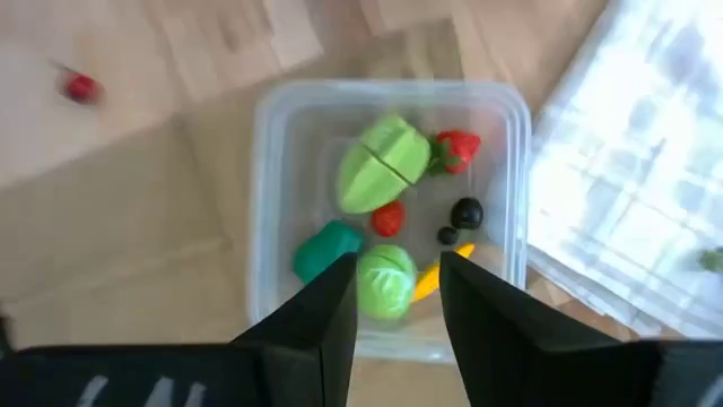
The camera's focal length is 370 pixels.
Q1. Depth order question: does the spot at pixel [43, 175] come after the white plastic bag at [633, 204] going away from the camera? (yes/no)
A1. yes

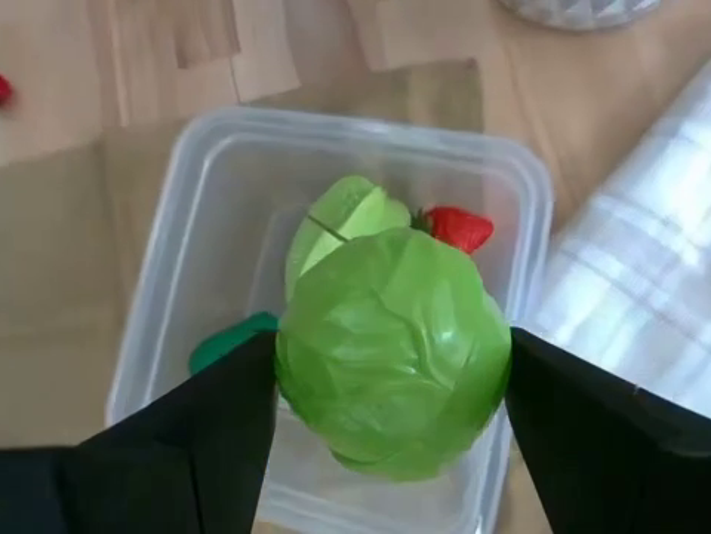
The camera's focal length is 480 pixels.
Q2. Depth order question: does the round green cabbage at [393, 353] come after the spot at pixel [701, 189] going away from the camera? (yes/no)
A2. no

